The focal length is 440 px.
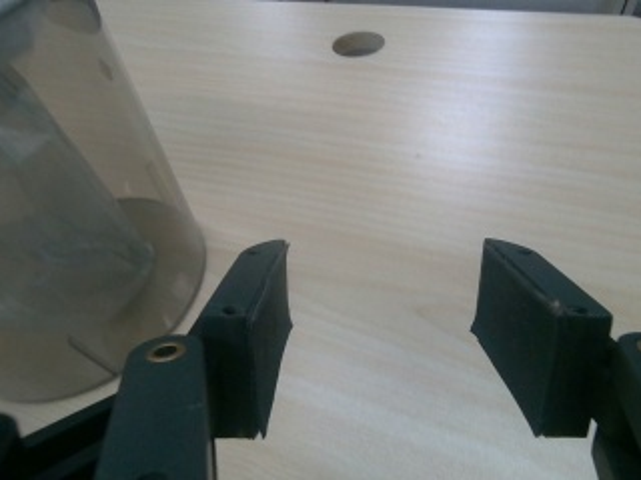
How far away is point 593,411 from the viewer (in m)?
0.071

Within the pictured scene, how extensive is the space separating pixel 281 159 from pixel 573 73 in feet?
0.795

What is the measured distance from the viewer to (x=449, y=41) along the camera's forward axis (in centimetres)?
39.3

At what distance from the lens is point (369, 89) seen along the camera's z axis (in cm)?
36.1

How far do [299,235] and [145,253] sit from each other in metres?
0.092

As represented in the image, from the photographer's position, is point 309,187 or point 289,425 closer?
point 289,425

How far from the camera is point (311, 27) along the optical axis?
448 millimetres

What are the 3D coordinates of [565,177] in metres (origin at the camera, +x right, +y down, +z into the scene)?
(0.155, -0.040, 0.267)

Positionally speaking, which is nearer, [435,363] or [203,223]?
[435,363]

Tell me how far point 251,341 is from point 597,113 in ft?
1.079

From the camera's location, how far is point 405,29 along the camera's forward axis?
1.375 feet

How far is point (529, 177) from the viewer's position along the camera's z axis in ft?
0.890

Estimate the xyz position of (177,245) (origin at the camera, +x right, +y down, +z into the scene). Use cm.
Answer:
(-7.5, 0.3, 23.4)

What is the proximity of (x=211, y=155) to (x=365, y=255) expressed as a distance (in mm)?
153

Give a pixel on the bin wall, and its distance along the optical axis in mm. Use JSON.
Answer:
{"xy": [49, 211], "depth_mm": 169}

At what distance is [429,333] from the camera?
0.216m

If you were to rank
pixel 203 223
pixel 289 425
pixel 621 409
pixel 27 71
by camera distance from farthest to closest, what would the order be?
pixel 203 223 → pixel 289 425 → pixel 27 71 → pixel 621 409

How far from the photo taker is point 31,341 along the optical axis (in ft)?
0.624
